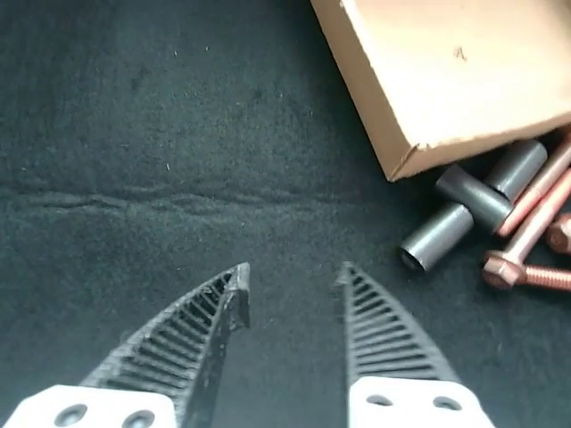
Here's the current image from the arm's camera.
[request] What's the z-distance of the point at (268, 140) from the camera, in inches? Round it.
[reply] 8
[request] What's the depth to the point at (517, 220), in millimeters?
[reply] 190
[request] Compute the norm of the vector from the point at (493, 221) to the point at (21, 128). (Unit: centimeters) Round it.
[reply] 23
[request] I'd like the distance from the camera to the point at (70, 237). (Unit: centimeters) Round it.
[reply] 18
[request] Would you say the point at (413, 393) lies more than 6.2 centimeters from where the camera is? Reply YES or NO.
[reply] YES
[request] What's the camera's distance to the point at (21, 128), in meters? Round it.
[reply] 0.19
